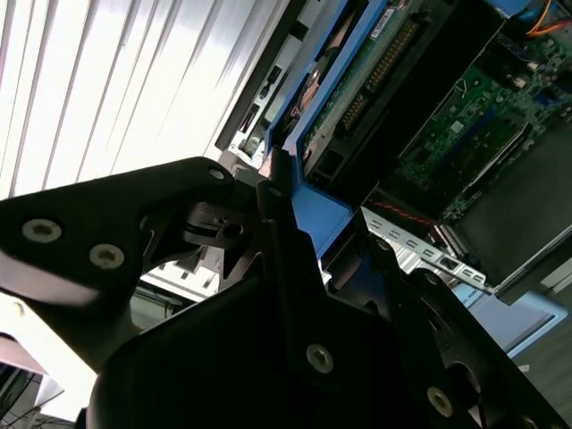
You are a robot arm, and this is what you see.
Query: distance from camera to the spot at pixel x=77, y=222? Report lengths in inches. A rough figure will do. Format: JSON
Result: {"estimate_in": 3}
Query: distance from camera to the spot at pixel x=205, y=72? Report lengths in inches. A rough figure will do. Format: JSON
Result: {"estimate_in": 17}
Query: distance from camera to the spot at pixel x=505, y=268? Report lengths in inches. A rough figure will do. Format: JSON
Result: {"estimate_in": 15}
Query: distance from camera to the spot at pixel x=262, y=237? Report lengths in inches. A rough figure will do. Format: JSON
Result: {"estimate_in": 4}
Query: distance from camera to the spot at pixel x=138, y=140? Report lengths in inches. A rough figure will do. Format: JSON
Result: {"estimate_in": 18}
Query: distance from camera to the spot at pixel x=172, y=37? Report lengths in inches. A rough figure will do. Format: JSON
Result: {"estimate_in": 16}
